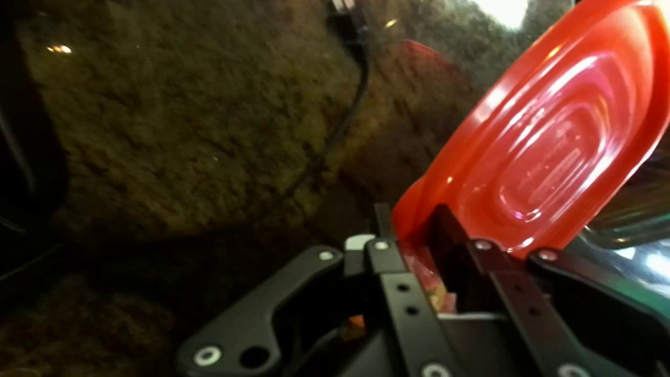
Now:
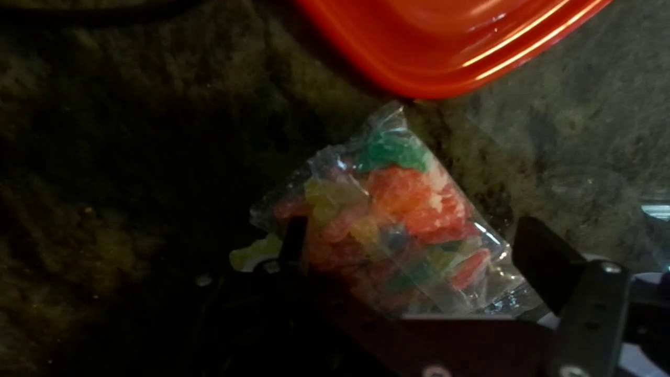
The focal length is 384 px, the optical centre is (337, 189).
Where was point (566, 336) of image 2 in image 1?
on the gripper
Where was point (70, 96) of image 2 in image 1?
[214, 267]
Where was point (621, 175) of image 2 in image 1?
hidden
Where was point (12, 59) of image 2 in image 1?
[187, 258]
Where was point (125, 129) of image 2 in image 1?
[242, 276]
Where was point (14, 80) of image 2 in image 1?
[188, 268]
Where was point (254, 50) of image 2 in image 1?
[299, 221]
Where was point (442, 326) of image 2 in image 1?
on the gripper
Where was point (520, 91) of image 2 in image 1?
hidden
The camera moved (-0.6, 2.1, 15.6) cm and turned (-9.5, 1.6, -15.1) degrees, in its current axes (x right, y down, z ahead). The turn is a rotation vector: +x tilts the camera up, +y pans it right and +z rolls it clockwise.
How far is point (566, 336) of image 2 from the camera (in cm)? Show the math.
Same point in image 1: it moves with the camera, so can't triangulate
Depth by eye ≈ 8.0 cm
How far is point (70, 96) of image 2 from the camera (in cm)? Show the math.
Same point in image 1: (214, 267)
Lens distortion: small
Without the rotation = (214, 267) rotated by (9.5, -1.6, 15.1) degrees = (196, 168)
Shift in x = 196 - 70 = 126 px
Pixels from centre = 196 - 337 = -141 px
Depth = (focal length * move right - pixels from centre * move ahead) / shift = (384 * (-0.6) - (-141) * 15.6) / 126 = (-230.4 - (-2199.6)) / 126 = 1969.2 / 126 = 15.6 cm
